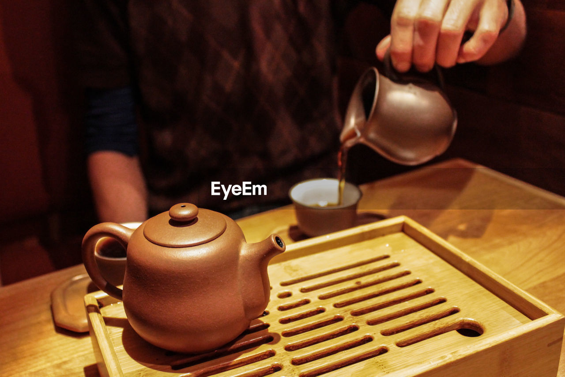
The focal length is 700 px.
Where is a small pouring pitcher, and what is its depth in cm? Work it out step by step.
Location: (401, 115)
Opposite edges: (348, 104), (456, 127)
Apparent size = √((456 − 348)² + (127 − 104)²) = 110 px
Actual size ≈ 10.2 cm
Distance from the camera = focal length × actual size / apparent size = 700 × 10.2 / 110 = 64.9 cm
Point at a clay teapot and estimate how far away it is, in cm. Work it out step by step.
Location: (187, 276)
Opposite edges: (82, 257), (269, 291)
Apparent size = √((269 − 82)² + (291 − 257)²) = 190 px
Actual size ≈ 13.1 cm
Distance from the camera = focal length × actual size / apparent size = 700 × 13.1 / 190 = 48.3 cm
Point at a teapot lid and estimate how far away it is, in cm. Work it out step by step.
Location: (184, 226)
Opposite edges: (143, 231), (225, 222)
Apparent size = √((225 − 143)² + (231 − 222)²) = 82 px
Actual size ≈ 5.7 cm
Distance from the camera = focal length × actual size / apparent size = 700 × 5.7 / 82 = 48.7 cm
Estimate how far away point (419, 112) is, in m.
0.64
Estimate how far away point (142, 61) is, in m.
0.88
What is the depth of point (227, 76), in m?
0.92
